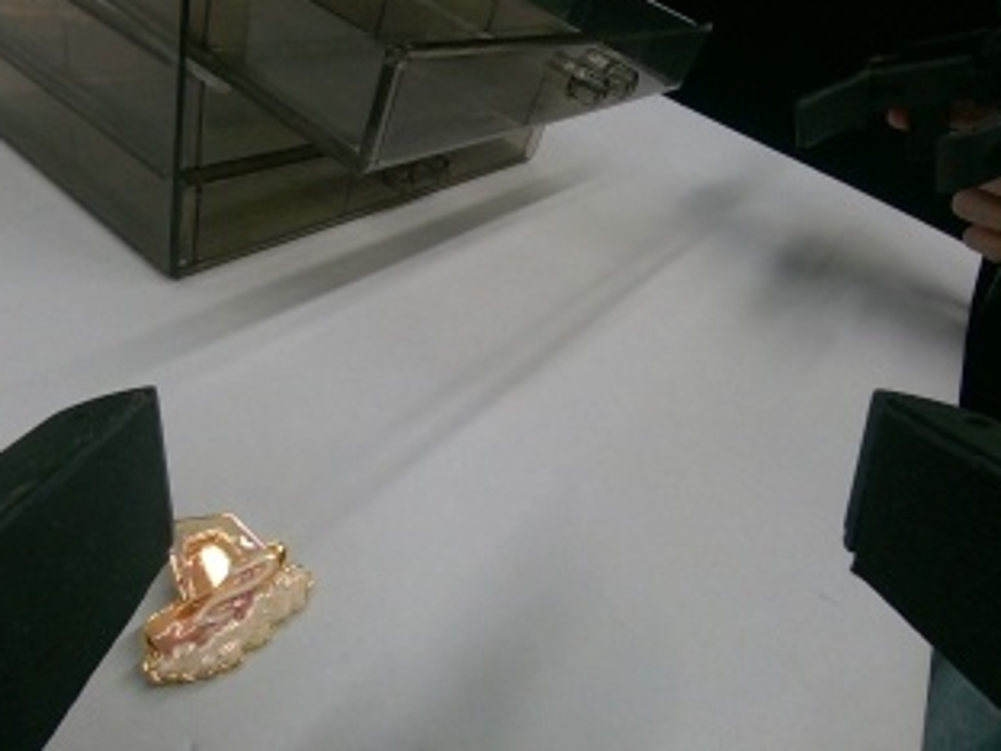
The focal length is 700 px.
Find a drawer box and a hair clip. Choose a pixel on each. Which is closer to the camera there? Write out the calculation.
Drawer box: at (296, 91), depth: about 17.2 cm
Hair clip: at (222, 604), depth: about 14.6 cm
Depths: 14.6 < 17.2
Answer: hair clip
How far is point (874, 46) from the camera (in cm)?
60.2
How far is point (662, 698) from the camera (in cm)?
16.9
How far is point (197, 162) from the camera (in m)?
0.20
